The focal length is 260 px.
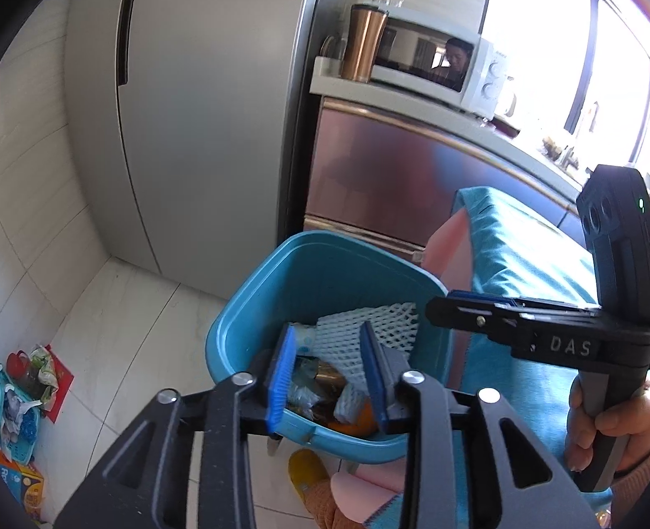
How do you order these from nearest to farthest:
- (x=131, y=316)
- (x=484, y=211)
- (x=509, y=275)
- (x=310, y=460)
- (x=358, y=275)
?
(x=509, y=275)
(x=358, y=275)
(x=484, y=211)
(x=310, y=460)
(x=131, y=316)

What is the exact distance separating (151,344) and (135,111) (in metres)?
0.77

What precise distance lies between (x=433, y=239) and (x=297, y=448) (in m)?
0.69

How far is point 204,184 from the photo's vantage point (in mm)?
565

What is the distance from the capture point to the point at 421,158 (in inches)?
20.26

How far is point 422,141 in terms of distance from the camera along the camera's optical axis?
19.15 inches

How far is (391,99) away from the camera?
1.451 ft

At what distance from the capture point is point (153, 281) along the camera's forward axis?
92.0cm

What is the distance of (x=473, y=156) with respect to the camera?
1.553 feet

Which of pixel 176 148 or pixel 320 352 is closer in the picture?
pixel 320 352

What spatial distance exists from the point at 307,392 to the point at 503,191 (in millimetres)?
610

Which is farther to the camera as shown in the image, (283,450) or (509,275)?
(283,450)

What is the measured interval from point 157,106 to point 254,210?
0.38 m

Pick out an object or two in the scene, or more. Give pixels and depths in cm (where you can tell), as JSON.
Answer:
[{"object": "grey fridge", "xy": [207, 132], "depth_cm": 47.0}, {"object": "white foam net", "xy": [343, 336]}, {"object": "blue bin", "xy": [324, 266], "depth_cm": 28.8}, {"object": "microwave", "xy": [432, 66], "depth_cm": 49.1}, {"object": "pink cabinet", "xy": [391, 182], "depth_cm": 57.5}]

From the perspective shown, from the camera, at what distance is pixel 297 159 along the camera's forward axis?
58.6 cm

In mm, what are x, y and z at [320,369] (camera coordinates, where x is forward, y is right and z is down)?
(295, -6, 128)

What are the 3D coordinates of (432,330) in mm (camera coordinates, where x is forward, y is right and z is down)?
(239, 109, 67)

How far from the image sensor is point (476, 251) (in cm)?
27.5
